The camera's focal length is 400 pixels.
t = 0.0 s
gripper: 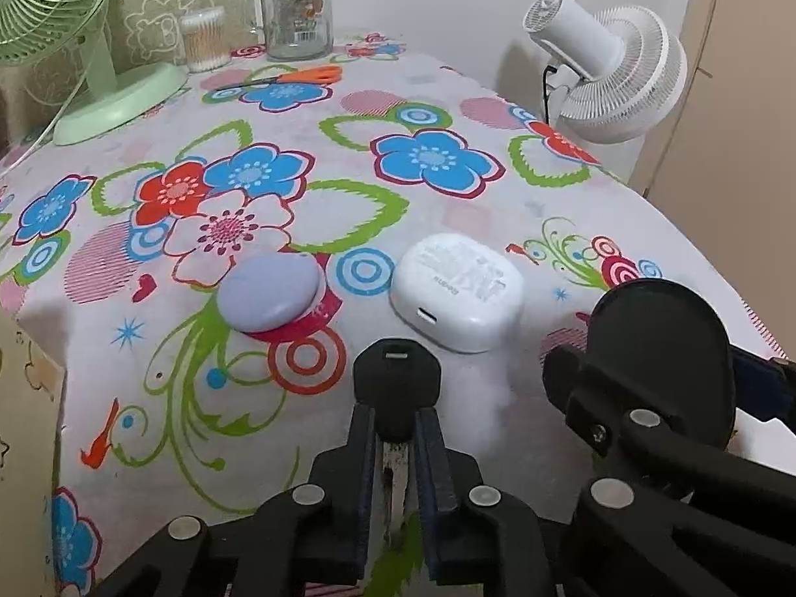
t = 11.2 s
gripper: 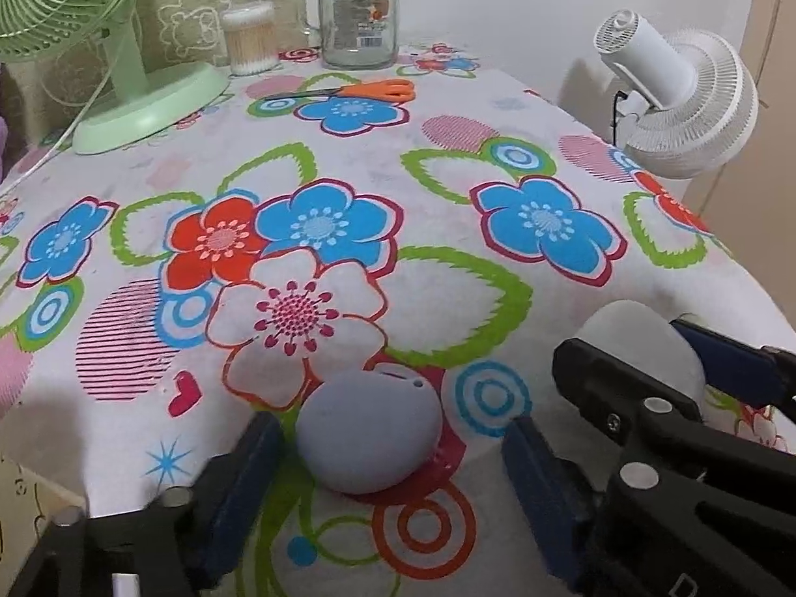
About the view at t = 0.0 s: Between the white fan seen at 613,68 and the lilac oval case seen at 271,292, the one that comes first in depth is the lilac oval case.
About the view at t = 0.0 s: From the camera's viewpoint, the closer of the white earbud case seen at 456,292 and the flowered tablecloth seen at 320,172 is the white earbud case.
